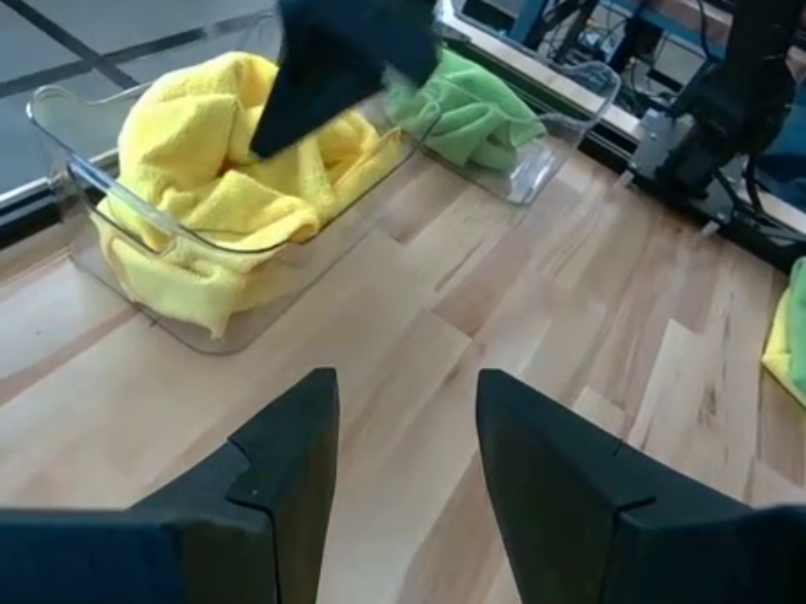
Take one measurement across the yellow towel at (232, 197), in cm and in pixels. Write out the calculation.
Physical span ≈ 12.4 cm
Endpoints: (121, 135), (308, 240)
Span in the image = √((308 − 121)² + (240 − 135)²) = 214 px
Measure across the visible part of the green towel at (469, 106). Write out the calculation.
Physical span ≈ 9.7 cm
Endpoints: (437, 151), (492, 75)
Span in the image = √((492 − 437)² + (151 − 75)²) = 94 px
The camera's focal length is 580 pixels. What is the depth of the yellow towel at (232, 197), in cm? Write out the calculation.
Depth = focal length × physical span / span in the image = 580 × 12.4 / 214 = 33.6 cm
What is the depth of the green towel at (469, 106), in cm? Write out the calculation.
Depth = focal length × physical span / span in the image = 580 × 9.7 / 94 = 59.9 cm
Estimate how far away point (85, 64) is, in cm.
203.6
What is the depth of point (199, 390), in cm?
34.7
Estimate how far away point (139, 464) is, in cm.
30.9
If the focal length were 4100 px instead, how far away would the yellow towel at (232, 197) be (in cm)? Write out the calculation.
Depth = focal length × physical span / span in the image = 4100 × 12.4 / 214 = 237.6 cm
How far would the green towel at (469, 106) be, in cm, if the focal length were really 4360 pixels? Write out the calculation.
Depth = focal length × physical span / span in the image = 4360 × 9.7 / 94 = 449.9 cm
